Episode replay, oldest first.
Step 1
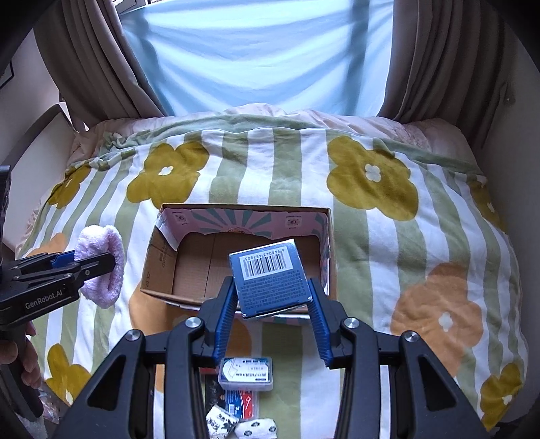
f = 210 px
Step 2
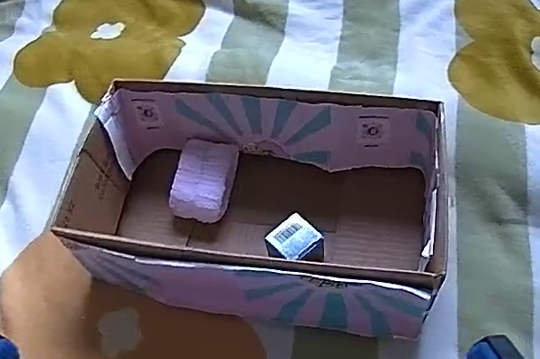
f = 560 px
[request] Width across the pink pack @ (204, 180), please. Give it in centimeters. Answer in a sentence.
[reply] That'd be about 5.7 cm.
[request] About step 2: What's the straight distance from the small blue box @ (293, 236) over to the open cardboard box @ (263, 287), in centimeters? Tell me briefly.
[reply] Looks like 6.8 cm.
